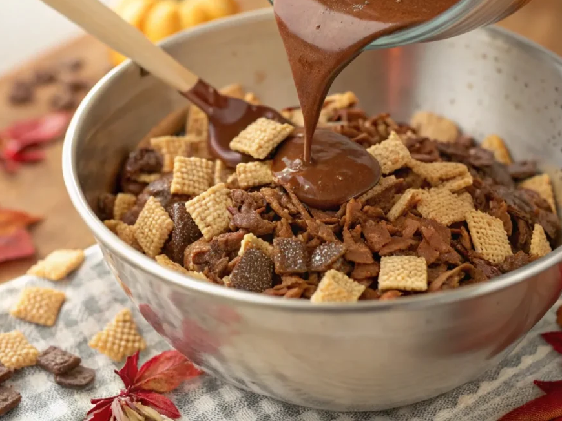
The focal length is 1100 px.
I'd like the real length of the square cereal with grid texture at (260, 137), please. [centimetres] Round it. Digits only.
3
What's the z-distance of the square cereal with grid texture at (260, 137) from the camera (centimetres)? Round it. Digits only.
48
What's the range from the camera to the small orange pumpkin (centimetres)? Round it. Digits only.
67
